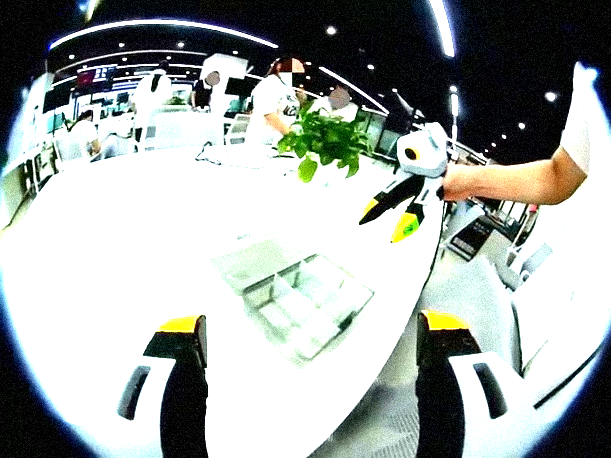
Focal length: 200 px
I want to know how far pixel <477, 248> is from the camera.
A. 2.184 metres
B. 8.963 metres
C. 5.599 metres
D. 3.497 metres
A.

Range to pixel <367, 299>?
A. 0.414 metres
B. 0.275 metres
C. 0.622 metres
B.

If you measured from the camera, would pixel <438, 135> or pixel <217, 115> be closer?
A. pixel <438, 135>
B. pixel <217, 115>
A.

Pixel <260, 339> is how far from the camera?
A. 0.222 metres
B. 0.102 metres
A.

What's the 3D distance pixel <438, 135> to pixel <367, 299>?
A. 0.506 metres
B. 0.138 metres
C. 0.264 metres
C.

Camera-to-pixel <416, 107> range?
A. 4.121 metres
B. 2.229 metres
A.

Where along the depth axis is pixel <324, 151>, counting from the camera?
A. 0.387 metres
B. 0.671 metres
B.

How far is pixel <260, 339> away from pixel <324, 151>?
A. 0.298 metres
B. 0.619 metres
B.

